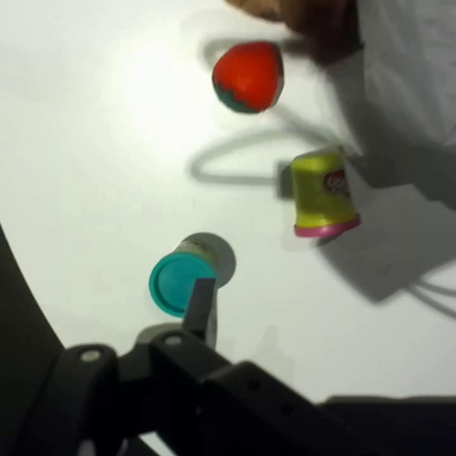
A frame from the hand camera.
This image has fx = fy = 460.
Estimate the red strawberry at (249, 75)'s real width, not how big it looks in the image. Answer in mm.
Looks like 51 millimeters.

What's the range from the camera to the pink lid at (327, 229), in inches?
That's 13.0 inches.

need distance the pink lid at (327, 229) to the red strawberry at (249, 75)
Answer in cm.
Close to 11.8 centimeters.

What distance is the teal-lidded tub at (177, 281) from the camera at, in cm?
Roughly 34.1 centimeters.

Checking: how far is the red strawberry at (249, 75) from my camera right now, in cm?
It's about 29.3 centimeters away.

